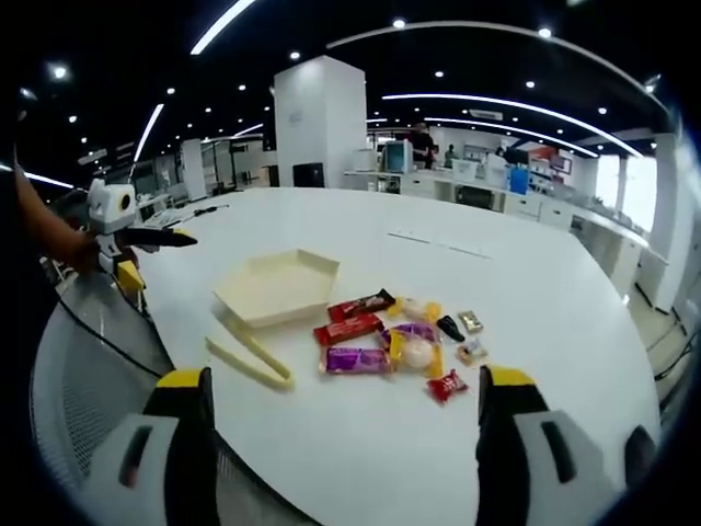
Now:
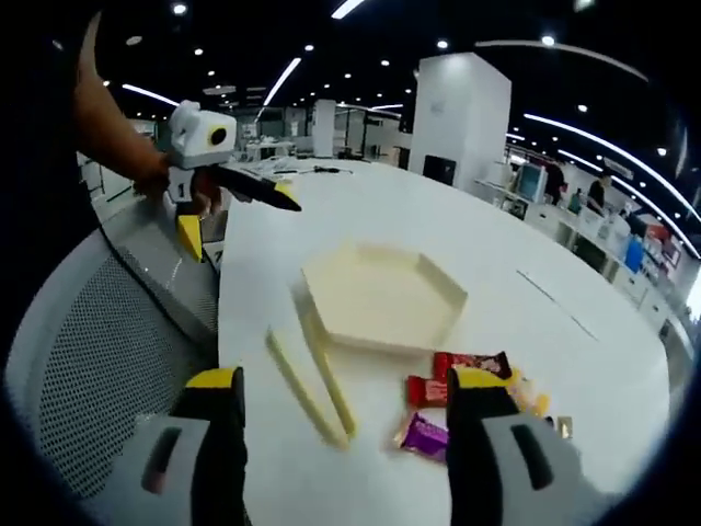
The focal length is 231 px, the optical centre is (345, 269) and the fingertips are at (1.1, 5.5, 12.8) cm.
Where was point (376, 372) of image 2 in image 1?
[290, 334]
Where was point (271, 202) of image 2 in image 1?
[175, 244]
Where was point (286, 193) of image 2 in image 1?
[184, 233]
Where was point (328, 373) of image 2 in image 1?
[258, 348]
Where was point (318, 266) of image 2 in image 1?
[224, 285]
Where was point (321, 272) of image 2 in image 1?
[228, 288]
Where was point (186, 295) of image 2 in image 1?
[137, 341]
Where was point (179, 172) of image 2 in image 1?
[104, 238]
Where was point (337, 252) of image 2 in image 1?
[235, 269]
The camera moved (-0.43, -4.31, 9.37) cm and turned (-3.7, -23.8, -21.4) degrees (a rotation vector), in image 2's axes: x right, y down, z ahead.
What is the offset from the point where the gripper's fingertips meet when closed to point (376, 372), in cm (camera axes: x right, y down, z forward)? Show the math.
Same point in image 1: (290, 334)
Lens distortion: too large to triangulate
Estimated depth ≈ 21.2 cm
Right of the camera ≈ 3.1 cm
Down from the camera ≈ 10.2 cm
Offset = (right, down, depth) - fingertips = (3.1, 10.2, 21.2) - (1.1, 5.5, 12.8) = (2.0, 4.7, 8.4) cm
Is that point where the fingertips would close? no
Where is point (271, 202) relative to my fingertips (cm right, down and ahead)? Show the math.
Same point in image 1: (175, 244)
Lens distortion: too large to triangulate
Estimated depth ≈ 28.7 cm
Right of the camera ≈ -9.9 cm
Down from the camera ≈ -8.9 cm
Offset = (right, down, depth) - fingertips = (-9.9, -8.9, 28.7) - (1.1, 5.5, 12.8) = (-11.0, -14.4, 15.9) cm
Is that point where the fingertips would close? no
